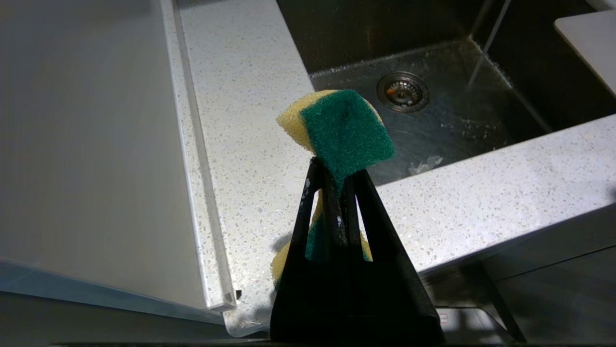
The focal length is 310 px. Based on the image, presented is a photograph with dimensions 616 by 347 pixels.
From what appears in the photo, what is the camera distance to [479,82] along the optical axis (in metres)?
0.719

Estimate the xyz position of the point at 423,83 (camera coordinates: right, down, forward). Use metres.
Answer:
(0.265, -0.219, 0.720)

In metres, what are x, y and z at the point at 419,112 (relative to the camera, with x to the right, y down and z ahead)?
(0.243, -0.144, 0.683)

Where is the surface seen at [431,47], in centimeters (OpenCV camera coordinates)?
(30.3, -32.2, 76.6)

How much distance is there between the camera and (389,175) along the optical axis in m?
0.608

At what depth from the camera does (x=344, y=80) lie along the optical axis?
2.378 ft

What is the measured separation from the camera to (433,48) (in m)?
0.767

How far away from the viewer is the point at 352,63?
2.418 feet

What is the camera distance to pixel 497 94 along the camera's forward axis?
2.307 ft

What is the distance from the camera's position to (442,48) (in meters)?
0.770

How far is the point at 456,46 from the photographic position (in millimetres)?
774

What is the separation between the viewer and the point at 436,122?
0.671 metres

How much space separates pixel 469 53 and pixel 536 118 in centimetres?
22.4
